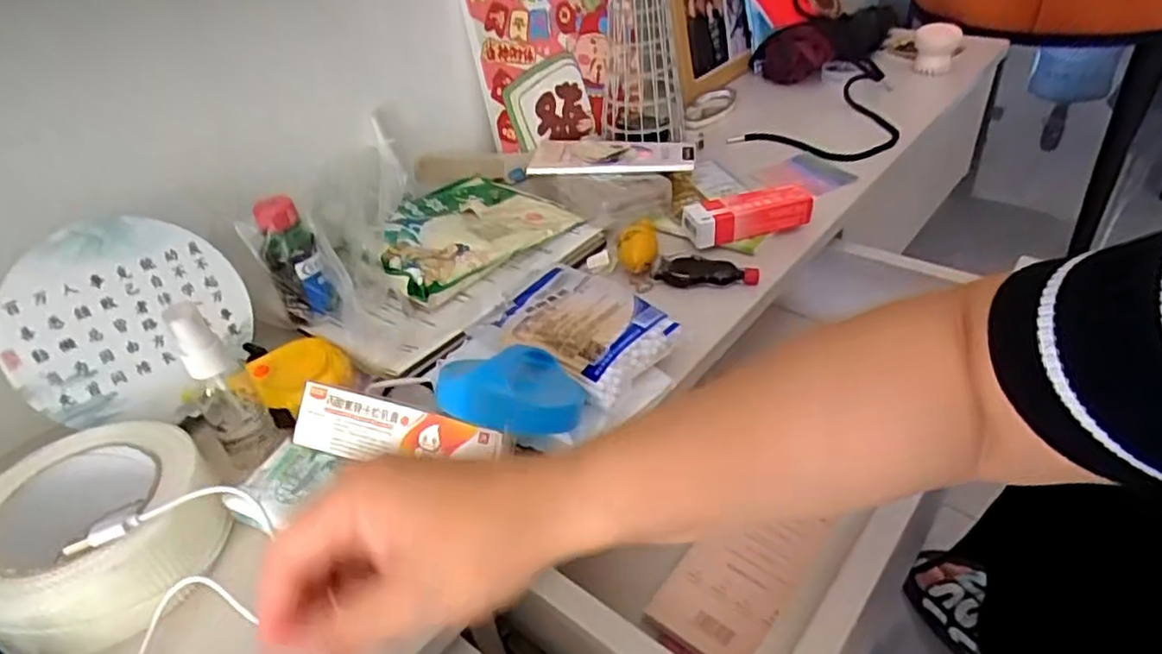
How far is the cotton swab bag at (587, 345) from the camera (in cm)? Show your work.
Edge pixels: (521, 290), (649, 369)
True span ≈ 11.0 cm
Span in pixels = √((649 - 521)² + (369 - 290)²) = 150 px
Focal length ≈ 680 px
Distance = focal length × true span / span in pixels = 680 × 11.0 / 150 = 49.9 cm
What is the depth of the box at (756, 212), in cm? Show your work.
Edge pixels: (684, 229), (814, 200)
True span ≈ 11.6 cm
Span in pixels = √((814 - 684)² + (229 - 200)²) = 133 px
Distance = focal length × true span / span in pixels = 680 × 11.6 / 133 = 59.3 cm
